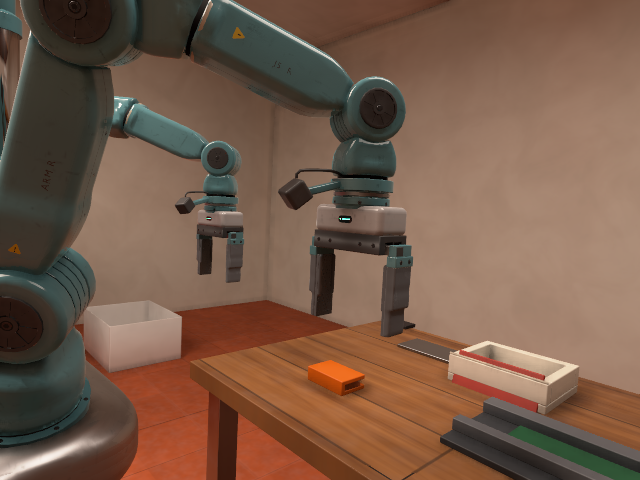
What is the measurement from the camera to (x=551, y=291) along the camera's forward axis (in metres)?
2.765

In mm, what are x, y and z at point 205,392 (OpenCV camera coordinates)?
(-669, 891, 2551)

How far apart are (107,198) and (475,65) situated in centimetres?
317.7

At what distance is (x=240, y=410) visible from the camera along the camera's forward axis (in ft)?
2.396

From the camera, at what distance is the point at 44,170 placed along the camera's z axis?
42.2cm

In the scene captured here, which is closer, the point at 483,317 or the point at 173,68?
the point at 483,317

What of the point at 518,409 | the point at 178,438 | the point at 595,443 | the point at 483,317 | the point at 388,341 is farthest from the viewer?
the point at 483,317

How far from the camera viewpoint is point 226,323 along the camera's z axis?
401.1 centimetres

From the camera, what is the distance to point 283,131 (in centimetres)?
479.4

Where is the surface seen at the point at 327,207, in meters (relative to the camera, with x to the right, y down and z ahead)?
(0.008, -0.037, 0.492)

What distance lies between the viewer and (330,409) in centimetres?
69.2

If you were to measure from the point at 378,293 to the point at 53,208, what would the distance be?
3.511 meters

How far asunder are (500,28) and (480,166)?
935mm

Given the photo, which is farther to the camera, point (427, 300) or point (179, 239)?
point (179, 239)

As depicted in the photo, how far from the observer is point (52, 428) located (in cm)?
51.9

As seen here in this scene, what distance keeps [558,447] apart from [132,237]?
3.979 meters

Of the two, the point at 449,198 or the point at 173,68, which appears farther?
the point at 173,68

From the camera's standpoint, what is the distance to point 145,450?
6.354ft

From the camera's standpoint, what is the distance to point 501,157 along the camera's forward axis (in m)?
2.991

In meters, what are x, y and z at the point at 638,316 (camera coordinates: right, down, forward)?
(1.772, 0.426, 2.429)

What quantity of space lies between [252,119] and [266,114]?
0.199 meters

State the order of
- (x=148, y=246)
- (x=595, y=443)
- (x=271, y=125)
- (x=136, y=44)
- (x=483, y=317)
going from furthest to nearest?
(x=271, y=125)
(x=148, y=246)
(x=483, y=317)
(x=595, y=443)
(x=136, y=44)

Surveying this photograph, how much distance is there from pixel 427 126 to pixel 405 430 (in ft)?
10.195
